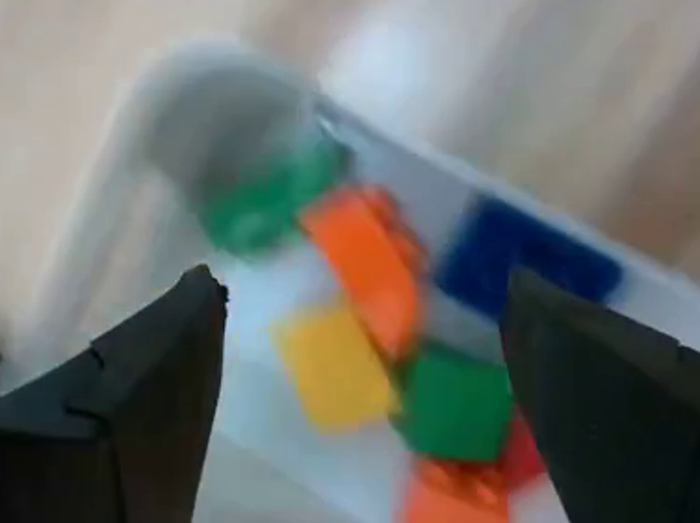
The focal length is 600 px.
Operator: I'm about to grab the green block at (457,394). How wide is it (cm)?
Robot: It measures about 3.2 centimetres.
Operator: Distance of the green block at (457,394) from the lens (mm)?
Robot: Somewhere near 181 millimetres.
